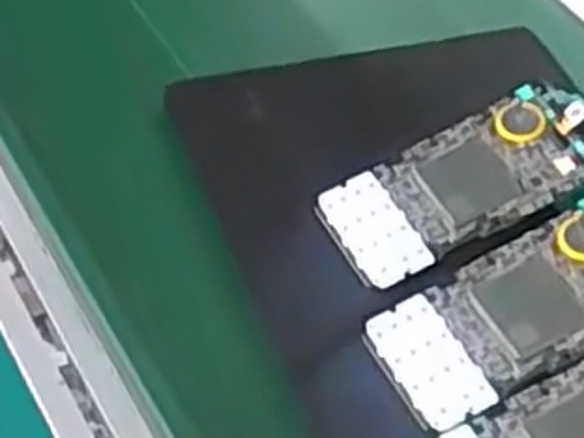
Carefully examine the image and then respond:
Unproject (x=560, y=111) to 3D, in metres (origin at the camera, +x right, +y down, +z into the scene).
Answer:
(0.141, -0.057, 0.590)

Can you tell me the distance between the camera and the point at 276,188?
590 mm

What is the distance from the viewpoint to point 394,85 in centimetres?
63.5

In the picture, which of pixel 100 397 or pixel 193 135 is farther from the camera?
pixel 193 135

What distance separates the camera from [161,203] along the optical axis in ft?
2.000

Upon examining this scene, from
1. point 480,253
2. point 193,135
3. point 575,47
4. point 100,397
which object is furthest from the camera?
point 575,47

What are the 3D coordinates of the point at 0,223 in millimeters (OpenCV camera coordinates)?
(-154, 2, 562)

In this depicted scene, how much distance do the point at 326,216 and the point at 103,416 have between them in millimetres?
165

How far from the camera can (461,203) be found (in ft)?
1.875

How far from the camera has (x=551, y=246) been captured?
544 millimetres

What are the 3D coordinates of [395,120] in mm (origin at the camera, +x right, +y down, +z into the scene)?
(57, -54, 604)

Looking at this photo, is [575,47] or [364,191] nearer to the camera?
[364,191]

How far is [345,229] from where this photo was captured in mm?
571

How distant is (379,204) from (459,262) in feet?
0.179

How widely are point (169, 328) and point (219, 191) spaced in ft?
0.275

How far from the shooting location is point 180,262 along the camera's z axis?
0.585m

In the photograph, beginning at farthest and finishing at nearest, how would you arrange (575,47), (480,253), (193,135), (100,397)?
(575,47)
(193,135)
(480,253)
(100,397)

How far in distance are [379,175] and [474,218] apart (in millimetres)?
55

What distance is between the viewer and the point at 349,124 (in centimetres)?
60.8

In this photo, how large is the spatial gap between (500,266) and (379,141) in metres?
0.101

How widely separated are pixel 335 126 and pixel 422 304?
124 mm

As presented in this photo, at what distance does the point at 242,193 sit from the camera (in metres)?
0.594
